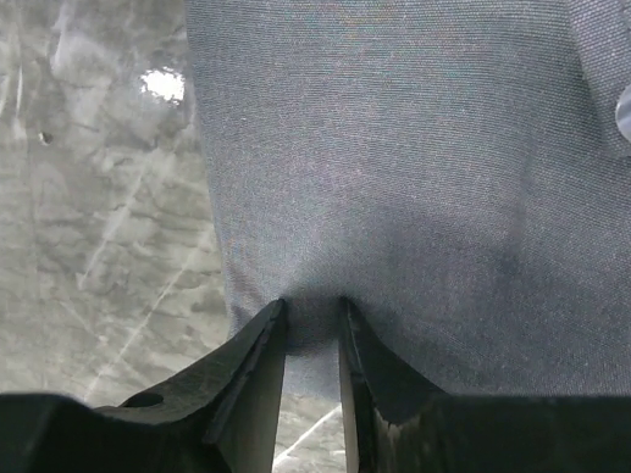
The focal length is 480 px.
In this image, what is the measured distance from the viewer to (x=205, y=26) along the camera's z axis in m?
0.13

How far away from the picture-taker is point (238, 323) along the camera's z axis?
0.17 m

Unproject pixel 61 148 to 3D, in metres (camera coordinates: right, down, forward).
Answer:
(-0.086, -0.030, 0.164)

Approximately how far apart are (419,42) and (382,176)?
33mm

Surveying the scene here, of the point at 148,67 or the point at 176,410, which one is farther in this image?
the point at 148,67

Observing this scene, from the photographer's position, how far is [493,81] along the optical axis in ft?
0.36

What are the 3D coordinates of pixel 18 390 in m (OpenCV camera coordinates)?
(-0.149, 0.078, 0.240)

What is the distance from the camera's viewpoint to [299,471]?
0.20 meters

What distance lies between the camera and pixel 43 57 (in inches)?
5.96

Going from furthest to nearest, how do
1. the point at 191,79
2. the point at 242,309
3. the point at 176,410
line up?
the point at 242,309, the point at 191,79, the point at 176,410

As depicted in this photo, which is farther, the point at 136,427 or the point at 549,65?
the point at 549,65

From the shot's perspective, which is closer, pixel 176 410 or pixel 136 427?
pixel 136 427

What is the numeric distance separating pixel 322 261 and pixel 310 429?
7.9 centimetres

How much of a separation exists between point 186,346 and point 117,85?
9.7 centimetres

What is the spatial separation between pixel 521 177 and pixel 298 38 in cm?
6.4

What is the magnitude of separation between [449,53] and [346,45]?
0.02 m

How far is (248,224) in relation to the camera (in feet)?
0.48

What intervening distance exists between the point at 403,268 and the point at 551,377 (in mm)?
53

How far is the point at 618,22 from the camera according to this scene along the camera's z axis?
9.6cm

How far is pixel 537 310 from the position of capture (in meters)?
0.13

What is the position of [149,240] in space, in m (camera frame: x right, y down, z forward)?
(-0.058, 0.002, 0.169)

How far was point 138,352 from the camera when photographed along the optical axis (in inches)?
7.74

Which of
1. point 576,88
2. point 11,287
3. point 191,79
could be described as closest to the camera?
point 576,88
